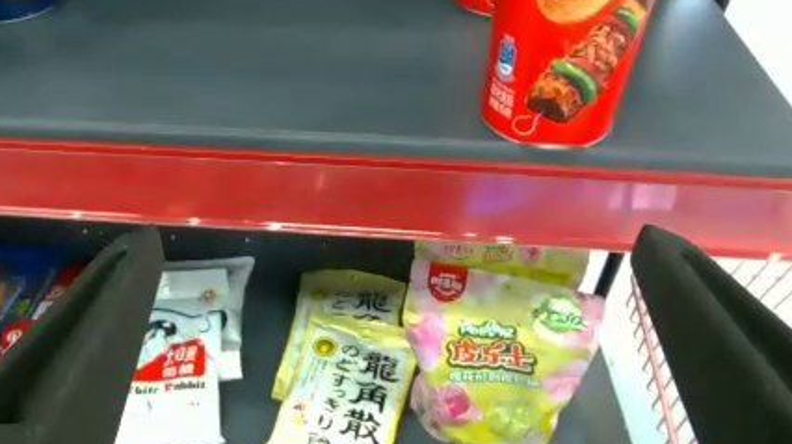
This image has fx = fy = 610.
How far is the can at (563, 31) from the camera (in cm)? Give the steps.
Actual span ≈ 6.2 cm
Edge pixels: (495, 19), (638, 46)
Apparent span = √((638 - 495)² + (46 - 19)²) = 146 px
Distance = focal length · actual span / apparent span = 610 · 6.2 / 146 = 25.9 cm
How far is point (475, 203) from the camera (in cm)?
30.0
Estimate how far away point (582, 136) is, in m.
0.288
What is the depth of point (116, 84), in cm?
34.7
